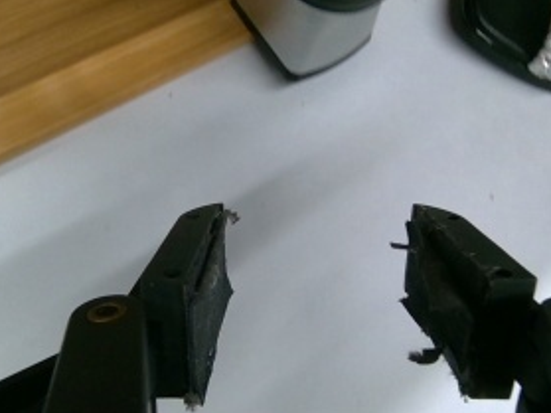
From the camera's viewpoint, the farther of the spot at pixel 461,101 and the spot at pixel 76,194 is the spot at pixel 461,101.
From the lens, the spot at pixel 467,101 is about 0.225m away.
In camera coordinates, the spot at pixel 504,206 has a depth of 0.216m.
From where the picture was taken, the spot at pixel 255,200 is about 0.191m away.
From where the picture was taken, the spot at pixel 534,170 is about 0.224m away.
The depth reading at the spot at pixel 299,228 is 0.192m.
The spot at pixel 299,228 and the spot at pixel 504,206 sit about 0.109m from each other.
